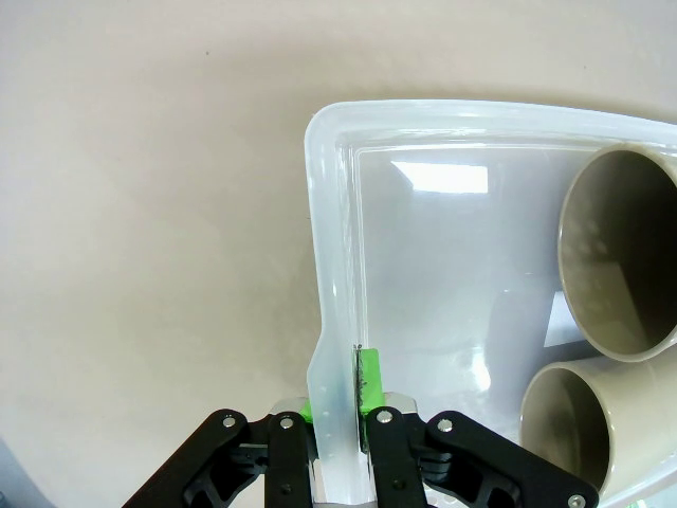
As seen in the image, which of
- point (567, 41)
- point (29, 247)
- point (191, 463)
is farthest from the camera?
point (29, 247)

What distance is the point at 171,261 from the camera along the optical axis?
18.3cm

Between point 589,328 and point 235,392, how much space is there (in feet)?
0.629

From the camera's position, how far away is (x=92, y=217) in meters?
0.175

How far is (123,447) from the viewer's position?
9.51 inches

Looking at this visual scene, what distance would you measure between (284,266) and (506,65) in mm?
141

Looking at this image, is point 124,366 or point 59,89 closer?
point 59,89

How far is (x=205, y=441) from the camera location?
0.293 ft

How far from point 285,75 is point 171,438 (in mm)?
240

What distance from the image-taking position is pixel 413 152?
0.151 meters

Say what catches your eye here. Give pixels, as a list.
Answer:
- white basket (328, 212)

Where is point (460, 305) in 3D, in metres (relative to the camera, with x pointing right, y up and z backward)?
(0.057, -0.021, -0.172)

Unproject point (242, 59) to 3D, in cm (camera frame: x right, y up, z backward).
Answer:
(-4.2, 8.7, -14.8)

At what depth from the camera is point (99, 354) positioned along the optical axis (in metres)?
0.208

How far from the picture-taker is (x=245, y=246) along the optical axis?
0.179 metres

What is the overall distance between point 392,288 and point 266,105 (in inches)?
3.87

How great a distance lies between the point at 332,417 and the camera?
11.0 cm

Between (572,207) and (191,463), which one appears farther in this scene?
(572,207)
